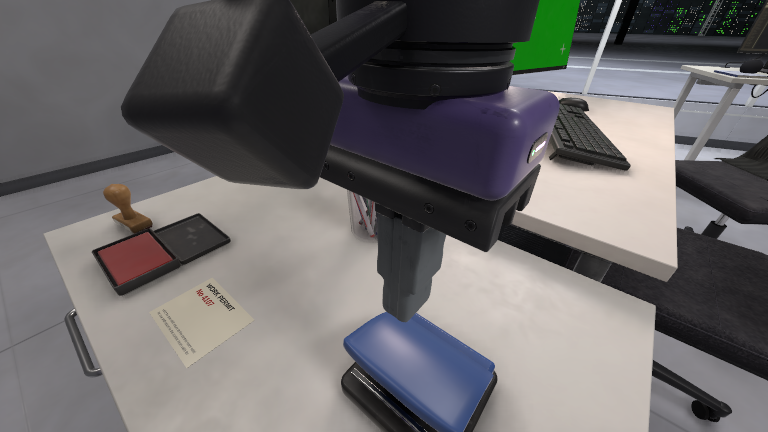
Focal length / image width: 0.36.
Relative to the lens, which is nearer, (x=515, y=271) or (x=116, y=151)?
(x=515, y=271)

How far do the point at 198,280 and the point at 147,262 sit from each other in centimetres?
7.7

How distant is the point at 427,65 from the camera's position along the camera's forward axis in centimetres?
9.1

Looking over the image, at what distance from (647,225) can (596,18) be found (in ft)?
94.160

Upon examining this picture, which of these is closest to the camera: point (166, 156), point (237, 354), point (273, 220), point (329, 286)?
point (237, 354)

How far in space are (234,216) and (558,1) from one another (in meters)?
1.157

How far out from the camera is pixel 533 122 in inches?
3.53

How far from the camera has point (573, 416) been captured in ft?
0.863

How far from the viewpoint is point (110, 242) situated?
17.90 inches

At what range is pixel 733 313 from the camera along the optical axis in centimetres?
62.4

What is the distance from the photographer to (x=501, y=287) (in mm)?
389

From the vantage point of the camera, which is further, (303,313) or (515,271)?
(515,271)

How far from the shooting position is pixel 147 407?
264mm

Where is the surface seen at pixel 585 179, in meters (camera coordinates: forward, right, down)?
(0.548, 0.376, -0.068)

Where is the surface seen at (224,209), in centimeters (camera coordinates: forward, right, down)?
(53.7, -29.1, -1.2)

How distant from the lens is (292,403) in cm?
26.9

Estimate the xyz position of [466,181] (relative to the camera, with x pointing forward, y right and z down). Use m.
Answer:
(0.099, 0.028, -0.012)

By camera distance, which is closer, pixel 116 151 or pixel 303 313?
pixel 303 313

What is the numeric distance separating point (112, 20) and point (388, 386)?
294.6 cm

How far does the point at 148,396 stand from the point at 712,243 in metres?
1.266

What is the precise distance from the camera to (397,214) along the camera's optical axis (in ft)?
0.482

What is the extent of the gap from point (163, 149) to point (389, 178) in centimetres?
305.2

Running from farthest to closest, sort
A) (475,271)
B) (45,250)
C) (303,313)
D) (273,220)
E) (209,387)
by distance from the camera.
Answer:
(45,250)
(273,220)
(475,271)
(303,313)
(209,387)
